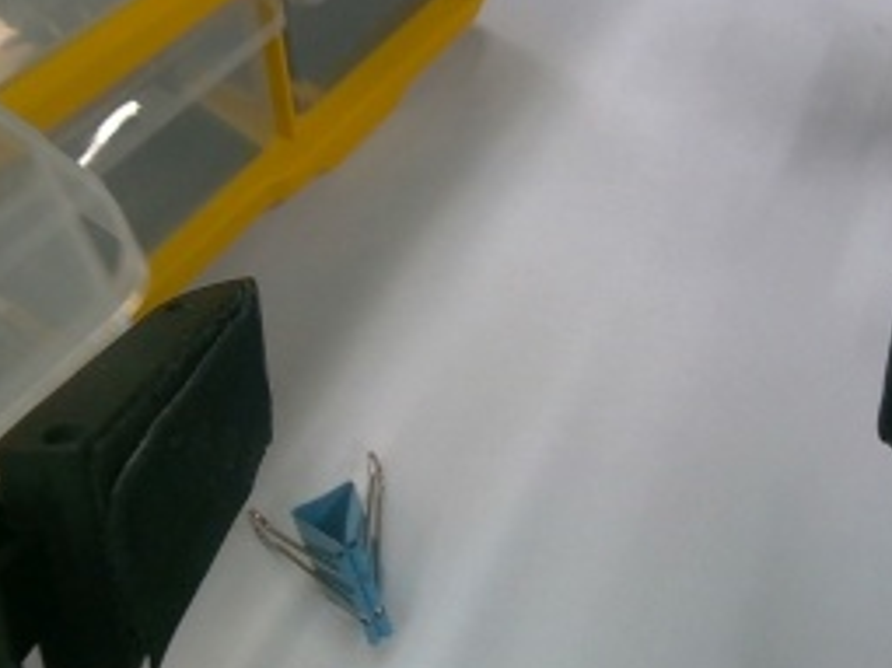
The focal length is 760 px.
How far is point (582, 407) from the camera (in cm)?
29.4
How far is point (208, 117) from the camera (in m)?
0.262
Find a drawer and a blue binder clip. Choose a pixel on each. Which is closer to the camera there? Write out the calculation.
Drawer: pixel (173, 148), depth: about 25.5 cm
Blue binder clip: pixel (337, 554), depth: about 21.5 cm
Depths: 21.5 < 25.5
Closer to the camera: blue binder clip
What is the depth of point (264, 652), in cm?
23.6
